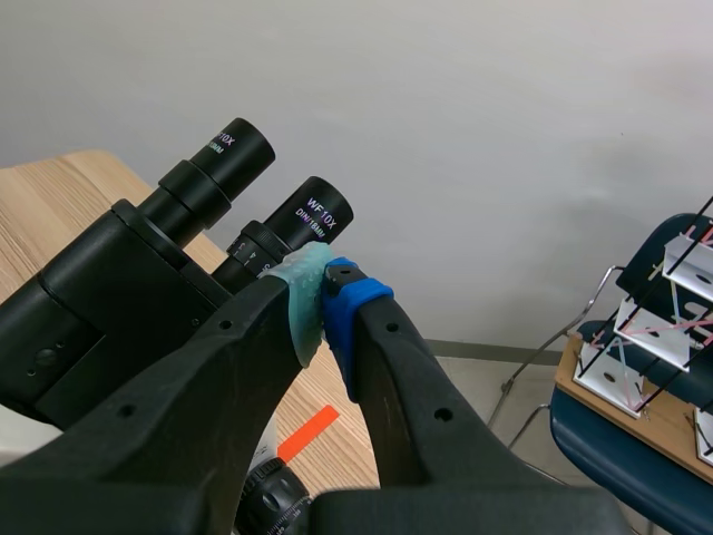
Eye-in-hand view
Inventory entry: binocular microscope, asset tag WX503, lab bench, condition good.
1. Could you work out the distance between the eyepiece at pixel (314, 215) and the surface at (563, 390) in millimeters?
999
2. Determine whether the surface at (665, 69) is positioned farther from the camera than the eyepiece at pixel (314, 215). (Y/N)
Y.
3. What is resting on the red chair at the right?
The chair is actually dark blue, and a wooden board with white metal pieces and rods rests on it.
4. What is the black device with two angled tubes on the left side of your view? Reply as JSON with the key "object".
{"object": "microscope"}
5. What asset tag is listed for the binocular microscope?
WX503
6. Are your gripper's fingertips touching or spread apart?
Touching, or nearly so
